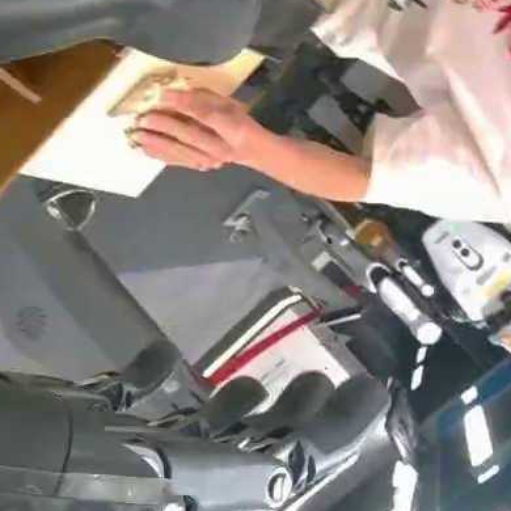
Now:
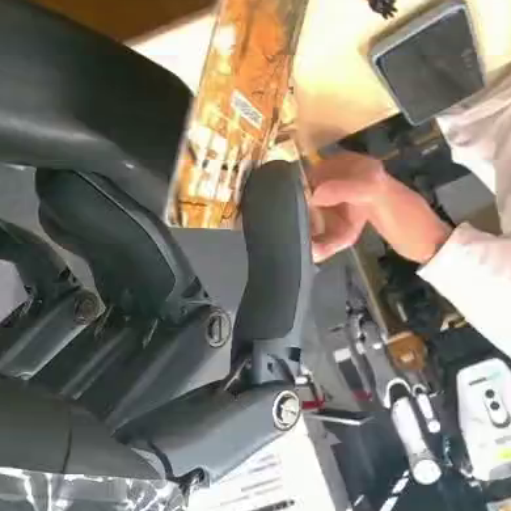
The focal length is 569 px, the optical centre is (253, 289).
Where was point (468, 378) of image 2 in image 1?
[433, 237]
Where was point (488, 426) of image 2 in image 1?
[465, 272]
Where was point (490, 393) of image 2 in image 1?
[457, 243]
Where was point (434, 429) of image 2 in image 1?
[428, 292]
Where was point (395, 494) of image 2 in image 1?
[419, 364]
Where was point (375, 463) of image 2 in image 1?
[393, 345]
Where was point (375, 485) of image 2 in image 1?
[399, 364]
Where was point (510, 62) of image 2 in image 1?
out of view
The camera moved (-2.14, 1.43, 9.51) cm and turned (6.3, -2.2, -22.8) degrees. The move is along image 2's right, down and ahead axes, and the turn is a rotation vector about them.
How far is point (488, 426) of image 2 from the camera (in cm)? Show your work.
In image 1: (465, 272)
Lens distortion: small
Without the rotation = (465, 272) rotated by (-6.3, 2.2, 22.8) degrees = (469, 423)
Parallax in x = 469 - 488 = -19 px
Pixels from centre = 469 - 253 = 216 px
Depth = (focal length * move right - pixels from centre * move ahead) / parallax = (569 * (-2.14) - 216 * 9.51) / (-19) = (-1217.66 - 2054.16) / (-19) = -3271.82 / (-19) = 172.2 cm
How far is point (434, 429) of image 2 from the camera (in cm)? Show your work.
In image 1: (428, 292)
Lens distortion: small
Without the rotation = (428, 292) rotated by (-6.3, 2.2, 22.8) degrees = (426, 428)
Parallax in x = 426 - 434 = -8 px, too small to triangulate
Depth ≈ 188.4 cm
